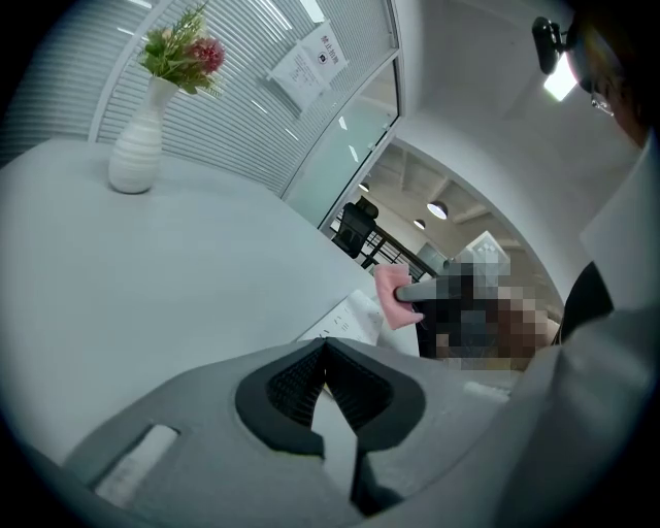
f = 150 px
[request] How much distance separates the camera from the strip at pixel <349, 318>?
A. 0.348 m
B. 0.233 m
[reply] B
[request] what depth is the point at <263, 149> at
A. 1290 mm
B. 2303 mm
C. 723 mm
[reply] C
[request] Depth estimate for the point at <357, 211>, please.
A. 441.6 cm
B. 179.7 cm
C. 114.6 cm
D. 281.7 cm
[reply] B
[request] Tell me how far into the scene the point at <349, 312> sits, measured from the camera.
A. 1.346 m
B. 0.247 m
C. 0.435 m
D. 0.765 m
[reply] B
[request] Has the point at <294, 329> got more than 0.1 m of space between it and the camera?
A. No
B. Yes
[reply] B
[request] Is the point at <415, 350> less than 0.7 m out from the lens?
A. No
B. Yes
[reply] B
